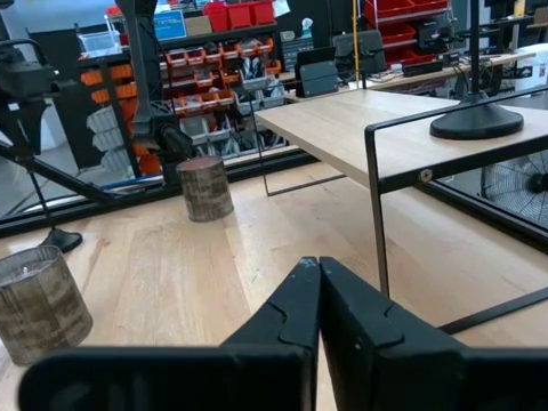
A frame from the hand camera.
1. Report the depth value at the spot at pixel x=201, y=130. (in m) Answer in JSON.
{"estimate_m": 2.335}
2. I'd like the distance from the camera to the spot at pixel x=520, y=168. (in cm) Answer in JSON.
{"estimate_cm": 168.0}
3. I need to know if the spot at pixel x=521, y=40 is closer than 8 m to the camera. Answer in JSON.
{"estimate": true}
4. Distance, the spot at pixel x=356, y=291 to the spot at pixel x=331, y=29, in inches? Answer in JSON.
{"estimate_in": 205.3}
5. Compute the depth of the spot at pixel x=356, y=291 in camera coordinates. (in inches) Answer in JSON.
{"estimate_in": 3.0}
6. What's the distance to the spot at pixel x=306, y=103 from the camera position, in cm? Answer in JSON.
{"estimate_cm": 59.9}
